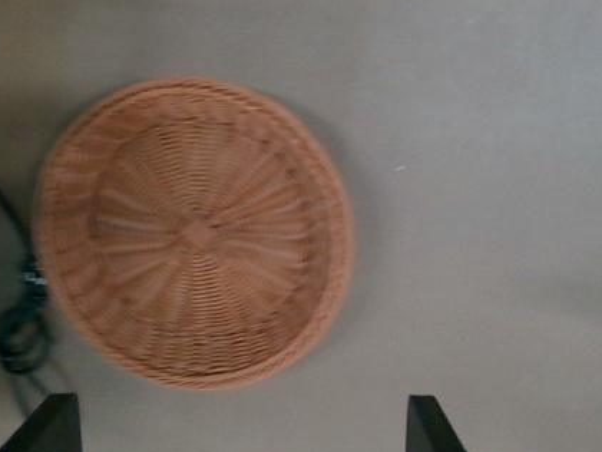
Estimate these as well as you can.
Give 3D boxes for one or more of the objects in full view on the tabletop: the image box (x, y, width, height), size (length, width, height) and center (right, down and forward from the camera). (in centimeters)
1. round wicker basket: [34, 79, 320, 310]; [28.3, 28.3, 6.0]; [-9.7, 1.0, 52.7] cm

